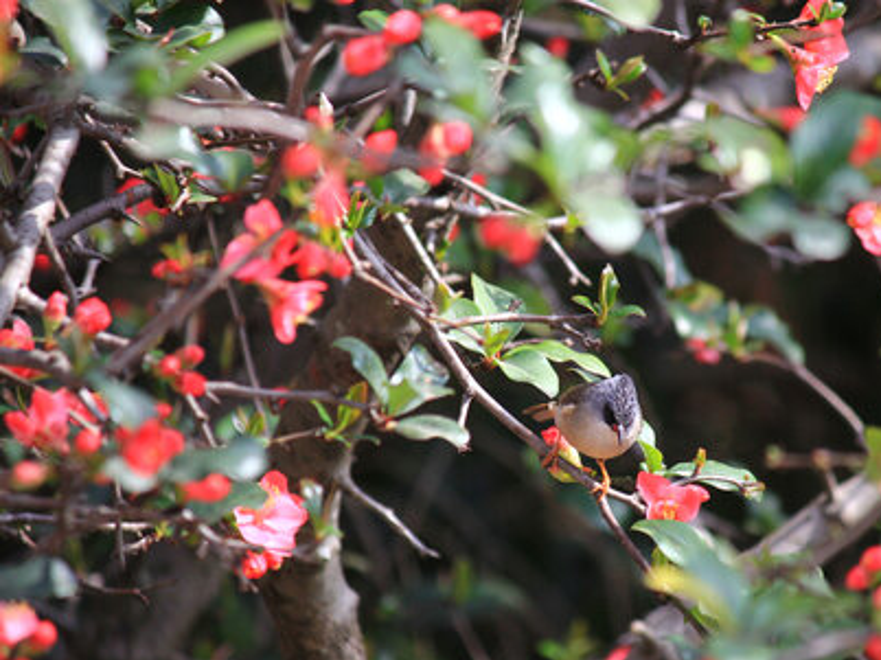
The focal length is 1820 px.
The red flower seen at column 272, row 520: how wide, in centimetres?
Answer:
Just about 3.0 centimetres.
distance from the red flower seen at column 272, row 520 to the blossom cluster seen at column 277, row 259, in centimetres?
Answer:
About 12.0 centimetres.
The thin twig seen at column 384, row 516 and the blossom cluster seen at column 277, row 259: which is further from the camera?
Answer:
I'd go with the thin twig.
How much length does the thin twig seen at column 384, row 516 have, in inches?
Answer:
I'd put the thin twig seen at column 384, row 516 at 2.5 inches.
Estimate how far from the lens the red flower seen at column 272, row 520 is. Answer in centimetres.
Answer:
Roughly 78.8 centimetres from the viewpoint.
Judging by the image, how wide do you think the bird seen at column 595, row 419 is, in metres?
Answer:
Best guess: 0.055 metres.
